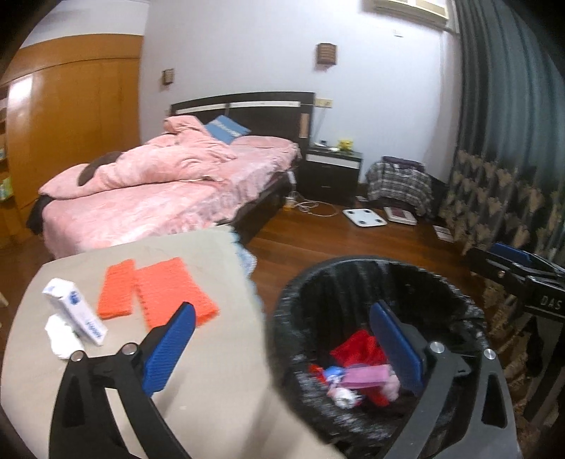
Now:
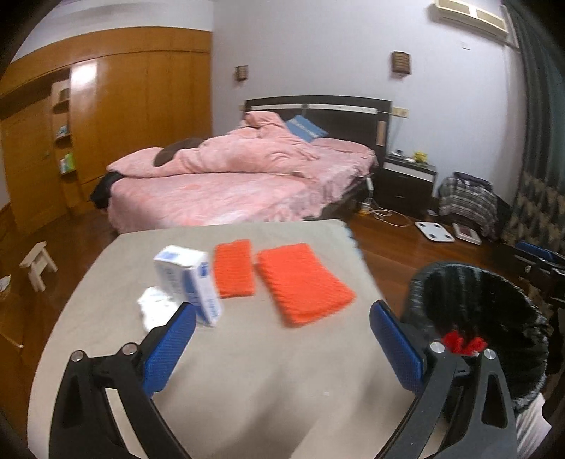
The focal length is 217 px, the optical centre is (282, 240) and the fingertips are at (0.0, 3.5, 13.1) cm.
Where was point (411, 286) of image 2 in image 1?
[282, 294]
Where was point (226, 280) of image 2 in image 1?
[111, 301]
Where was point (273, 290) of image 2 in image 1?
[145, 308]
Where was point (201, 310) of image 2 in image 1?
[84, 332]
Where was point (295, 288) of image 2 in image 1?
[162, 305]
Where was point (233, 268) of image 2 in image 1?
[117, 289]
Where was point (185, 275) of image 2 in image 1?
[61, 305]
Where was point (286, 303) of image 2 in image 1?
[153, 321]
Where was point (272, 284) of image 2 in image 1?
[145, 302]
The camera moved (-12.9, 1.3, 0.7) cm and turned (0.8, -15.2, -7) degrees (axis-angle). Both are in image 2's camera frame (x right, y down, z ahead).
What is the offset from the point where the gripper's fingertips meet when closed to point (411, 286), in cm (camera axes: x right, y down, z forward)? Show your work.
Same point in image 1: (282, 294)
Lens distortion: too large to triangulate
Depth: about 28.4 cm
Right of the camera: about 19.8 cm
Down from the camera: about 7.1 cm
From the fingertips = (right, down, depth) - fingertips = (19.8, 7.1, 28.4) - (0.0, 3.5, 13.1) = (19.8, 3.6, 15.3) cm
Would the fingertips close on that exact spot? no
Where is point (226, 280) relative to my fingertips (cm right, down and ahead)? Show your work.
Same point in image 1: (111, 301)
Lens distortion: too large to triangulate
Depth: about 31.6 cm
Right of the camera: about -8.4 cm
Down from the camera: about 6.0 cm
From the fingertips = (right, down, depth) - fingertips = (-8.4, 6.0, 31.6) - (0.0, 3.5, 13.1) = (-8.4, 2.5, 18.5) cm
Would the fingertips close on that exact spot? no
